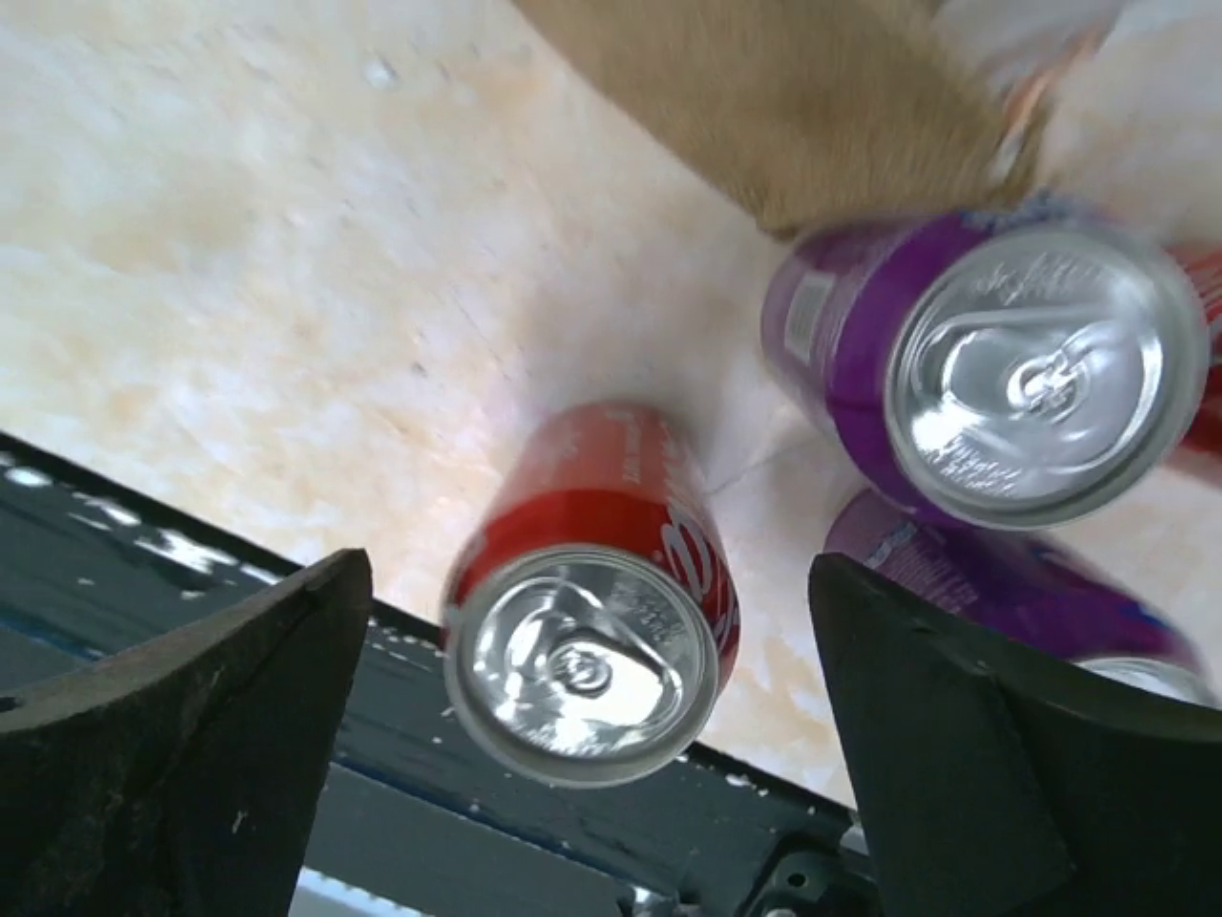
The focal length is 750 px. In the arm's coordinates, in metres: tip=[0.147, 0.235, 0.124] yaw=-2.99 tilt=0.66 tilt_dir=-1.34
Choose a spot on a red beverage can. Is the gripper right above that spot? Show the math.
Red beverage can: at (596, 621)
Where the gripper would land: (592, 566)
Error right in the image ≈ 0.001 m
Error up in the image ≈ -0.007 m
Image right, in the arm's axes = (cos(yaw), sin(yaw)) = (cos(-2.99), sin(-2.99)) = (-0.989, -0.151)
Image up, in the arm's axes = (-sin(yaw), cos(yaw)) = (0.151, -0.989)
Move = error right × image right + error up × image up = 0.001 × (-0.989, -0.151) + (-0.007) × (0.151, -0.989) = (-0.002, 0.007) m
Target = tip + move = (0.147, 0.235) + (-0.002, 0.007) = (0.145, 0.242) m
Length of the move = √((-0.002)² + 0.007²) = 0.007 m
Lined up (within 0.02 m)? 0.007 < 0.02, so yes
